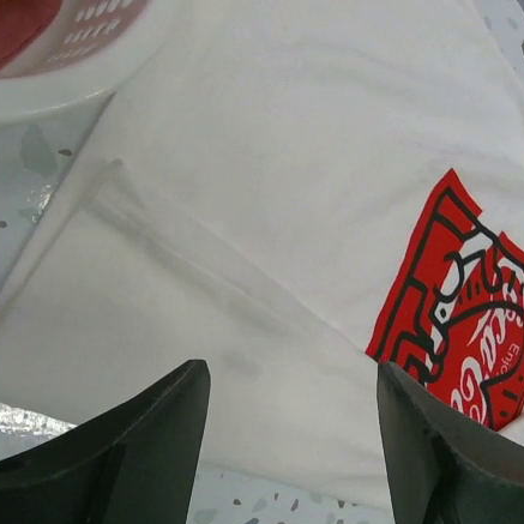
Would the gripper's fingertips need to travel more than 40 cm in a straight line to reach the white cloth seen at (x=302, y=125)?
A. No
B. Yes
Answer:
A
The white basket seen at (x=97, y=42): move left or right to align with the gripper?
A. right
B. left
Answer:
A
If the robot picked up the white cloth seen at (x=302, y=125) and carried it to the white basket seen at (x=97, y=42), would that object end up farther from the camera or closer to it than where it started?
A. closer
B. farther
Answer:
A
